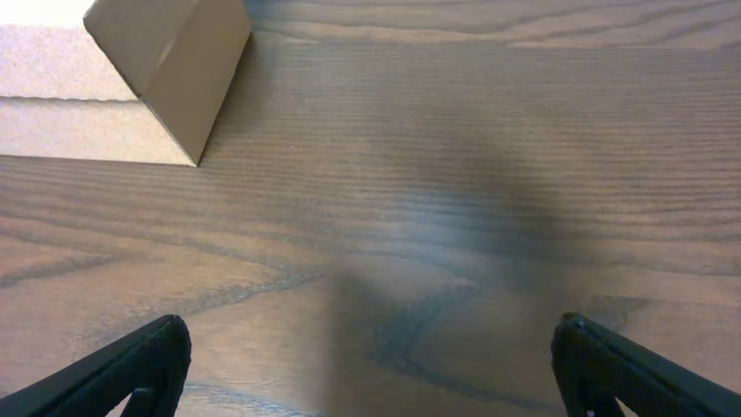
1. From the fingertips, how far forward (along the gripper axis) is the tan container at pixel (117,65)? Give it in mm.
Estimated 101 millimetres.
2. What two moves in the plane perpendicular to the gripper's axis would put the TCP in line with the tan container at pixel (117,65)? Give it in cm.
You'd move 11.0 centimetres to the left and 6.0 centimetres up.
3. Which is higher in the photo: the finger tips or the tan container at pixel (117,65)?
In the photo, the tan container at pixel (117,65) appears higher than the finger tips.
